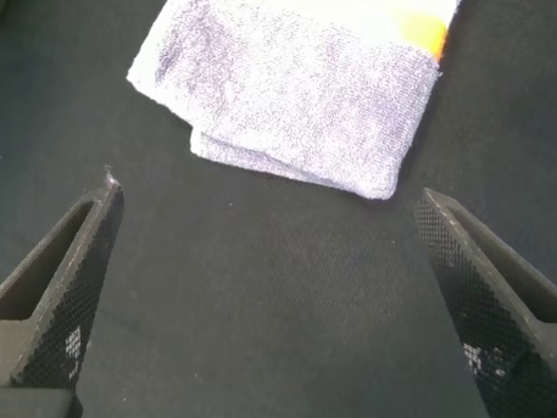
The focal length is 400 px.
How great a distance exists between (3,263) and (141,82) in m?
0.194

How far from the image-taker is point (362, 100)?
0.237 meters

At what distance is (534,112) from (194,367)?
0.297m

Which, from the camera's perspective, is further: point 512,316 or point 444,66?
point 444,66

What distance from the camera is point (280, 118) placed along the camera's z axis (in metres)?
0.238

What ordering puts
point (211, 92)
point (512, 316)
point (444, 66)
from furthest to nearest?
point (444, 66)
point (211, 92)
point (512, 316)

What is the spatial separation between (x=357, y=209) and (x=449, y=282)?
0.589ft

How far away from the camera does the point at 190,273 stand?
291 millimetres

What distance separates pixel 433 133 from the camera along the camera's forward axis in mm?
283

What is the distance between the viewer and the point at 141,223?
0.951 ft

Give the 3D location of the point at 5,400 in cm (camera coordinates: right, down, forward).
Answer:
(-4.5, 3.2, 6.0)

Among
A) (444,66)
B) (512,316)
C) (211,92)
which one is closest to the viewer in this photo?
(512,316)

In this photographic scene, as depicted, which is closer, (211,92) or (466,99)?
(211,92)

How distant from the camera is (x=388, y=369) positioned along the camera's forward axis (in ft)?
0.953

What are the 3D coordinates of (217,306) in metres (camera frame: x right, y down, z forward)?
(-0.046, 0.073, 0.291)

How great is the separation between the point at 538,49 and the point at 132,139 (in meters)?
0.284

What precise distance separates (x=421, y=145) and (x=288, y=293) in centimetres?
13.9

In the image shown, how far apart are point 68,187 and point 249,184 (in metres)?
0.139

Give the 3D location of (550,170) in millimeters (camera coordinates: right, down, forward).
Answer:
(181, -26, 282)

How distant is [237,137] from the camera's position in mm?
239

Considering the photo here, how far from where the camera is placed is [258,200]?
288mm

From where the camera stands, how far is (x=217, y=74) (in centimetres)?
23.8

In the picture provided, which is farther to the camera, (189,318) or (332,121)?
(189,318)
